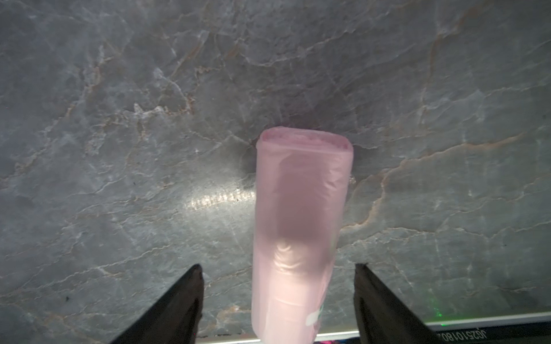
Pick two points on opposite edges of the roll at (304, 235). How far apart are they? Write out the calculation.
True size ≈ 4.4 cm
Opposite edges: (254, 234), (338, 237)
Size in pixels = √((338 − 254)² + (237 − 234)²) = 84 px
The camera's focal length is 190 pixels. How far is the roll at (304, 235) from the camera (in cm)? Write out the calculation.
Distance = focal length × true size ÷ size in pixels = 190 × 4.4 ÷ 84 = 10.0 cm
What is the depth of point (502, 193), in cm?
12.8
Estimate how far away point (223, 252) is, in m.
0.15
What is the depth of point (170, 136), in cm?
12.4
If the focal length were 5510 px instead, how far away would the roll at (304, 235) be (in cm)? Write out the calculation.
Distance = focal length × true size ÷ size in pixels = 5510 × 4.4 ÷ 84 = 288.6 cm
